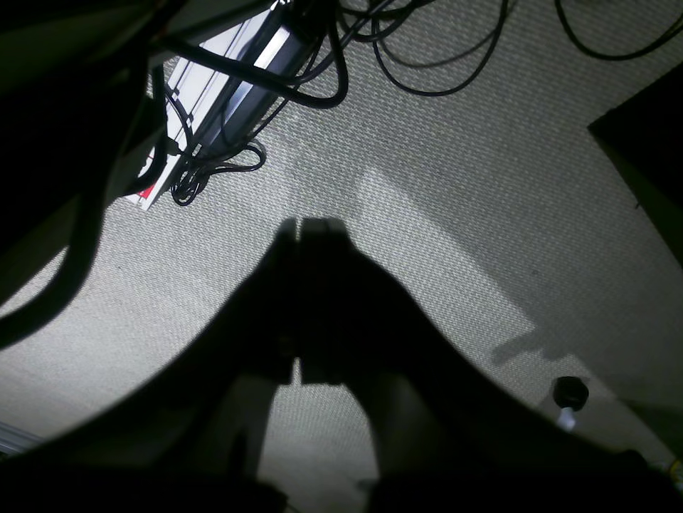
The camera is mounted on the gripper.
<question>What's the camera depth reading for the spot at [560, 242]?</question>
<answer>About 66.1 cm.</answer>
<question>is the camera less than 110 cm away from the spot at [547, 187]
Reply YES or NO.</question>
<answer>YES.</answer>
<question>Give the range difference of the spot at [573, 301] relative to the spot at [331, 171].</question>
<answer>About 13.3 cm.</answer>
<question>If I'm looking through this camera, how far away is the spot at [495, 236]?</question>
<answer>About 66.0 cm.</answer>
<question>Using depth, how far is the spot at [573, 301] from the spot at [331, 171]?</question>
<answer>About 50.6 cm.</answer>
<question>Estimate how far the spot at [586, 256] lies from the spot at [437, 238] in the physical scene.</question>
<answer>About 25.0 cm.</answer>
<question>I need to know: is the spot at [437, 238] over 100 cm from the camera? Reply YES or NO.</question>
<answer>NO.</answer>
